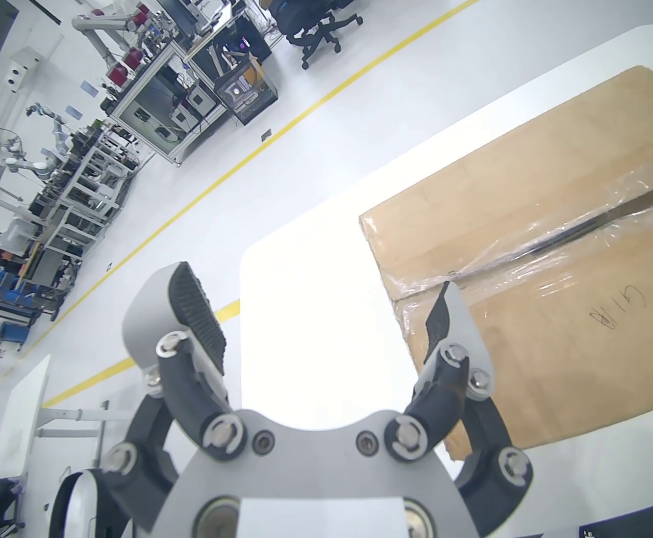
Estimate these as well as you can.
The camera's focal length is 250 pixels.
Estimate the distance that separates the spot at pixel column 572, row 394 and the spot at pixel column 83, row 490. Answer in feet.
6.7 ft

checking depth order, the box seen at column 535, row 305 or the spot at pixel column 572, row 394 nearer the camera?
the spot at pixel column 572, row 394

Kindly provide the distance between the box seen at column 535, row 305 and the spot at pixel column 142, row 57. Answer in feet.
14.7 ft

